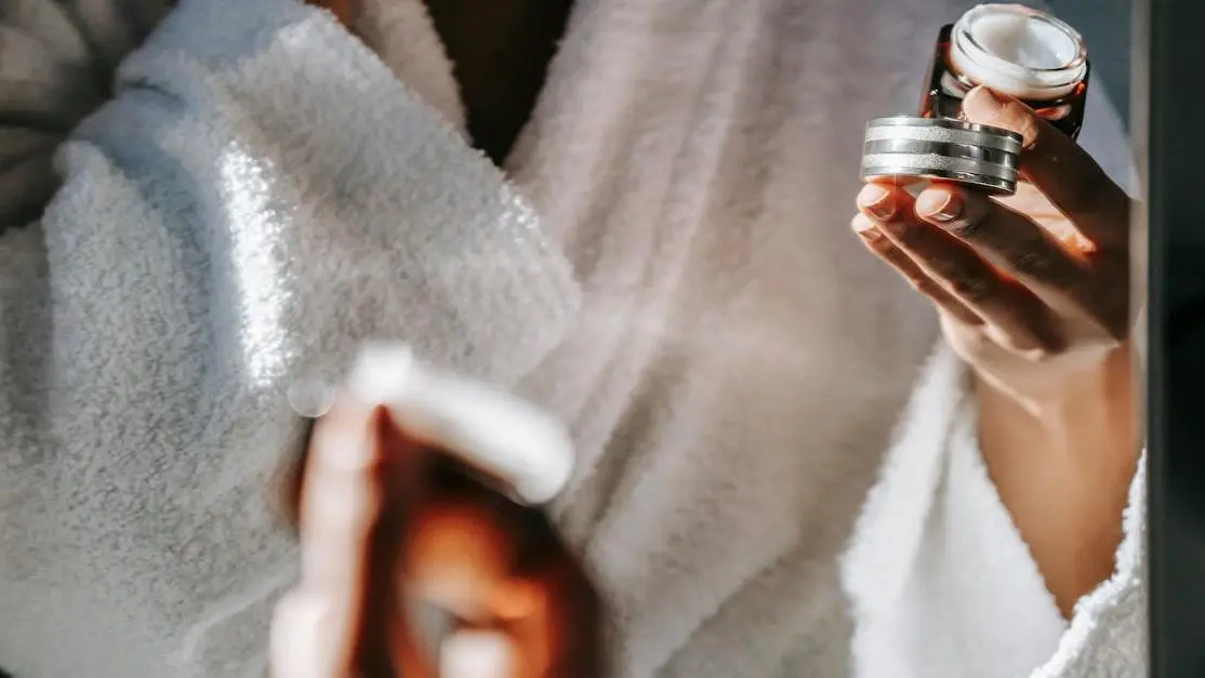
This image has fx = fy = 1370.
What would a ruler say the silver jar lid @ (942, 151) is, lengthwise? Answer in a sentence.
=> Along its longest axis, the silver jar lid @ (942, 151) measures 5.7 cm.
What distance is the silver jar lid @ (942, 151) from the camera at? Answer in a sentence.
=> The estimated depth of the silver jar lid @ (942, 151) from the camera is 49.6 cm.
